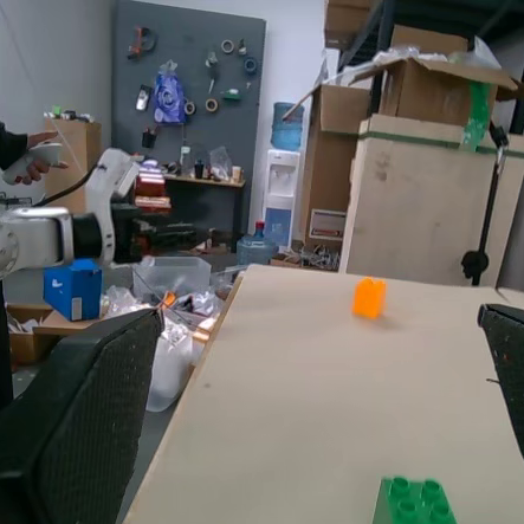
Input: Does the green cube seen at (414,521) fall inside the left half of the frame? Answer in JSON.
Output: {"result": "no"}
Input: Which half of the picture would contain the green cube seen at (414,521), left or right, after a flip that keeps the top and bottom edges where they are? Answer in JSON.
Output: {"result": "left"}
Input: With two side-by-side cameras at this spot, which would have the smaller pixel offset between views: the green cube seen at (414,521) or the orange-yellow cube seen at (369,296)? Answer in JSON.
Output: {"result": "the orange-yellow cube"}
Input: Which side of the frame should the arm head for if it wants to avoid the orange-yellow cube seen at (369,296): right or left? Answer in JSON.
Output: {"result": "left"}
